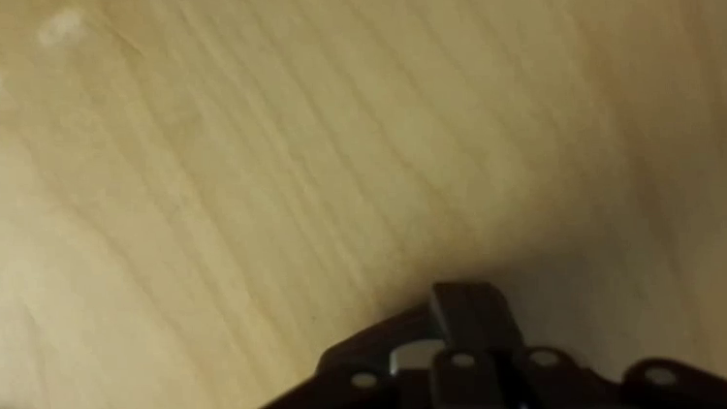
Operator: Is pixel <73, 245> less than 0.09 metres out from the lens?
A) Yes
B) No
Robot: B) No
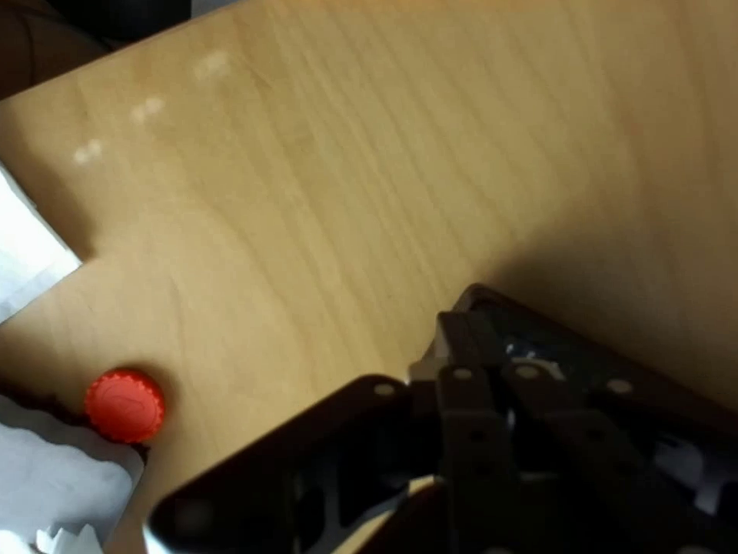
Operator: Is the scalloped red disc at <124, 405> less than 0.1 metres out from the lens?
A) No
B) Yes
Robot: A) No
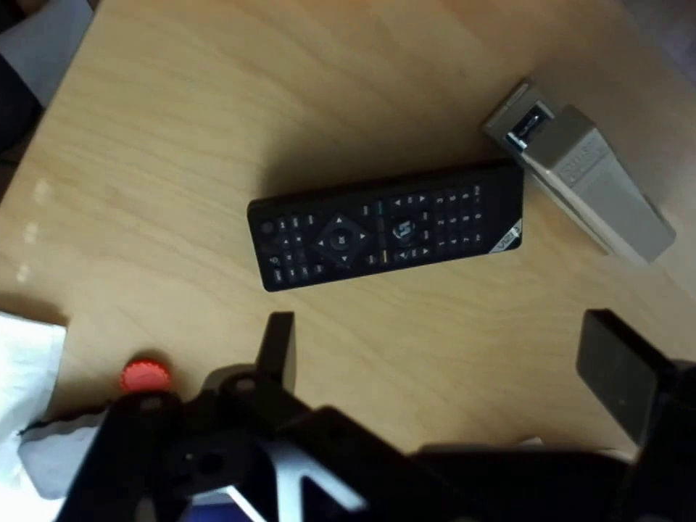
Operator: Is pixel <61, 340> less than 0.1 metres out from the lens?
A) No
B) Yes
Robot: A) No
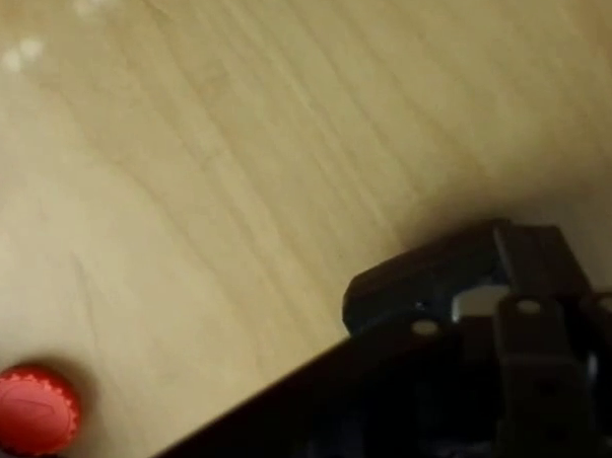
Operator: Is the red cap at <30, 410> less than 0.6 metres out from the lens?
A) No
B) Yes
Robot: B) Yes
